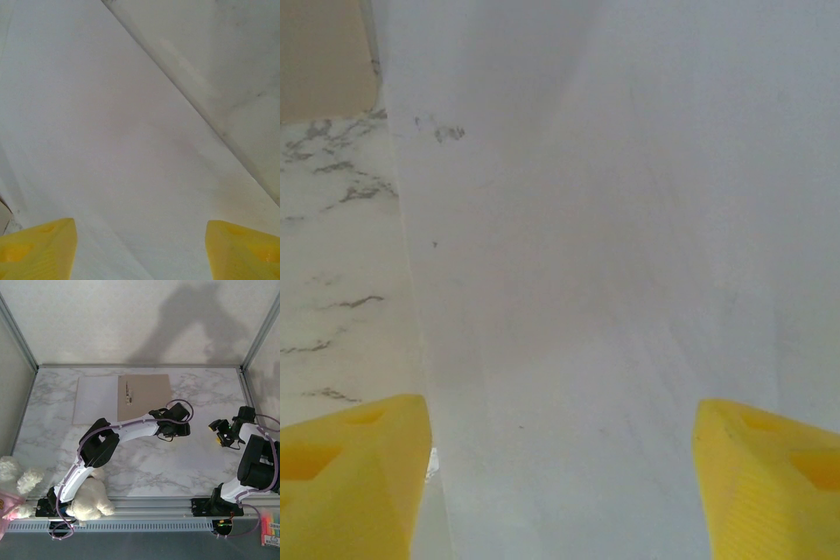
Operator: Guess how far the white sheet located at column 654, row 268 is from the lens.
Robot: Roughly 132 mm
Operator: 70 mm — is point column 656, row 264 closer than that to the camera? Reply YES or NO.
Robot: NO
Operator: Point column 836, row 350 farther than point column 545, row 52 by?
Robot: Roughly 72 mm
Operator: Camera distance of point column 766, row 18?
Robot: Roughly 137 mm
